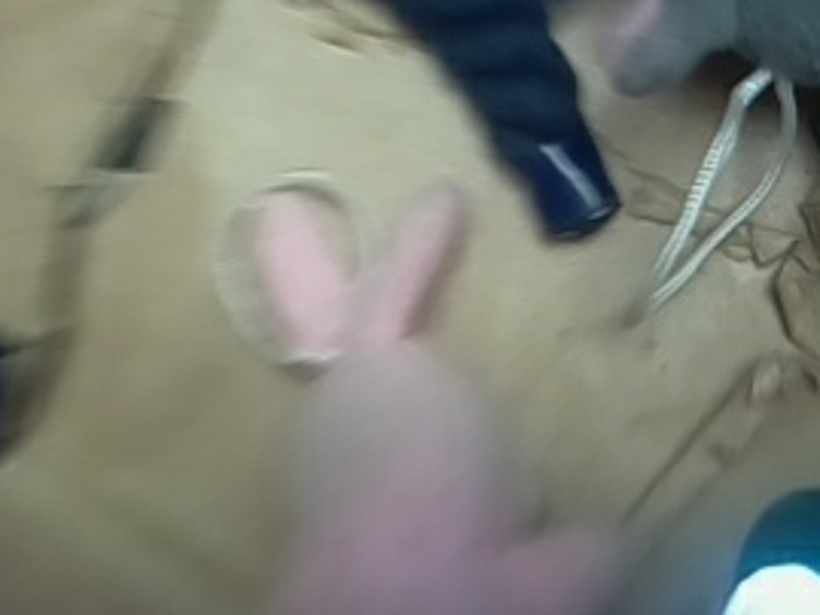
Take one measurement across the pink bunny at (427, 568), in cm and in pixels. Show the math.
Real span ≈ 4.6 cm
Edge pixels: (281, 575), (616, 561)
Span in the image = √((616 - 281)² + (575 - 561)²) = 335 px
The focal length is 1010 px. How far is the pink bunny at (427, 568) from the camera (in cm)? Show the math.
Distance from the camera = focal length × real span / span in the image = 1010 × 4.6 / 335 = 13.9 cm
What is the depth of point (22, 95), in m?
0.178
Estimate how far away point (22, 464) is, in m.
0.169
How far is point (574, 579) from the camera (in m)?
0.133
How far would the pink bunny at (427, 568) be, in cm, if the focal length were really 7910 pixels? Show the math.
Distance from the camera = focal length × real span / span in the image = 7910 × 4.6 / 335 = 108.6 cm
